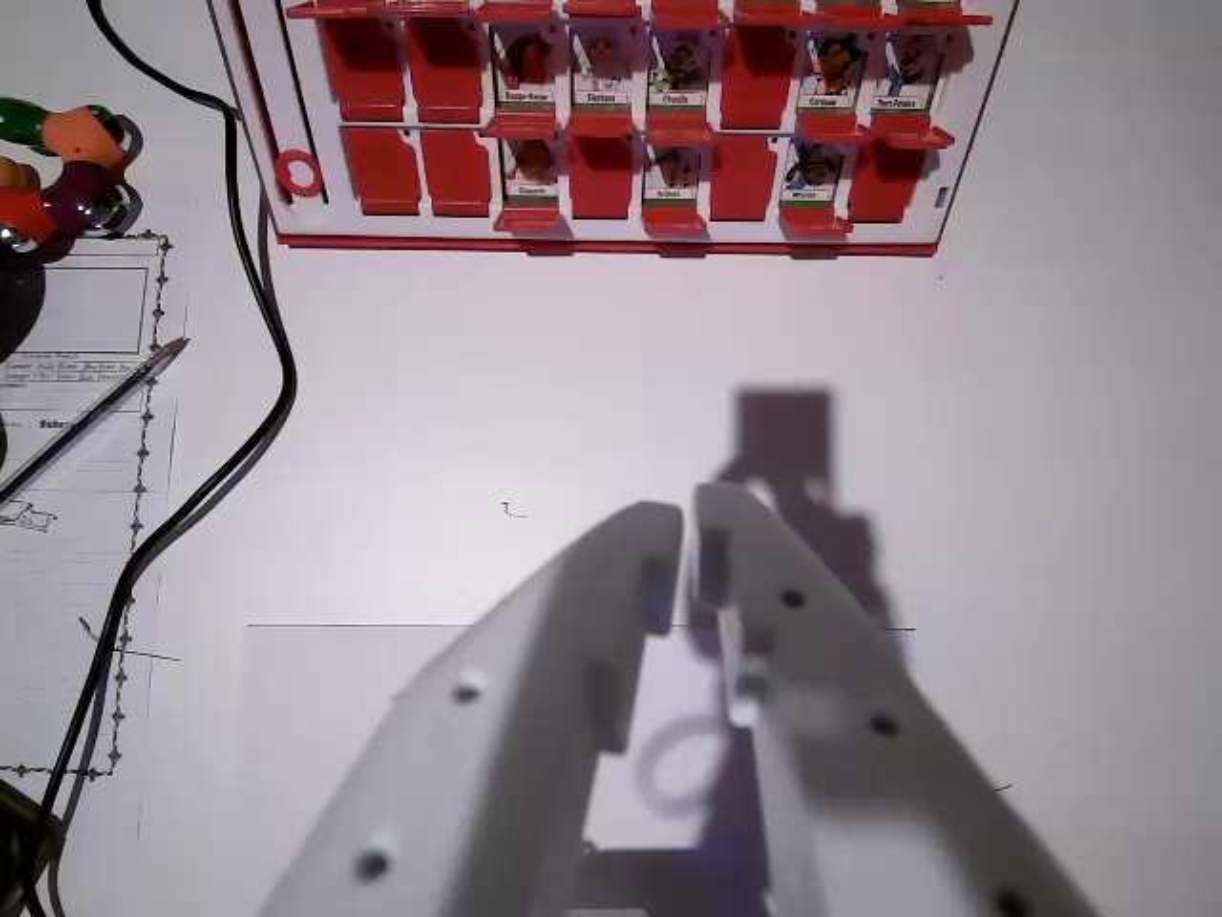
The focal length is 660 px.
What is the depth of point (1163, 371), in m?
0.326
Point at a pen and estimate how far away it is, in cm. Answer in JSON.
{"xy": [163, 358], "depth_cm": 30.9}
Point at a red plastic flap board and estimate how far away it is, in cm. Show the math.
Position in the image: (384, 170)
Edge pixels: (380, 128), (380, 213)
Size in pixels = 213 - 128 = 85 px
Actual size ≈ 3.6 cm
Depth = focal length * actual size / size in pixels = 660 * 3.6 / 85 = 28.0 cm
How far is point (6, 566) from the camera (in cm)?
29.3
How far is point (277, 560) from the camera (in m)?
0.300
